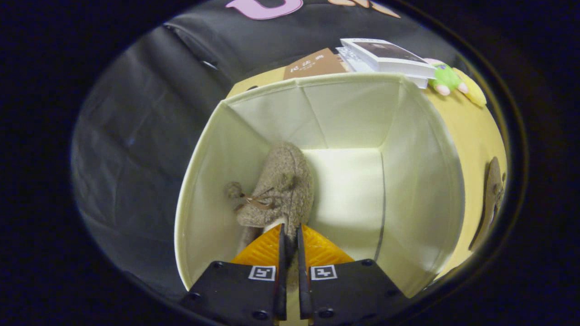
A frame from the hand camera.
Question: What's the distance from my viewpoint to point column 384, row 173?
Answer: 6.9 inches

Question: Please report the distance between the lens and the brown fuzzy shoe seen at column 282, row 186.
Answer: 5.9 inches

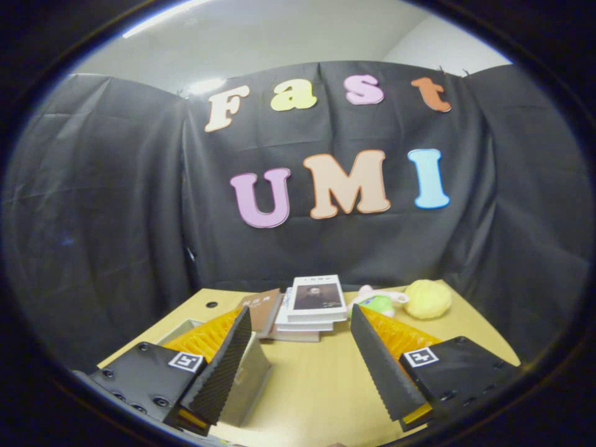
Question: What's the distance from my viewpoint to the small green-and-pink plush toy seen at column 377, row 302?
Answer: 20.6 inches

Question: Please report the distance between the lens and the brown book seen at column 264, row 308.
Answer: 23.8 inches

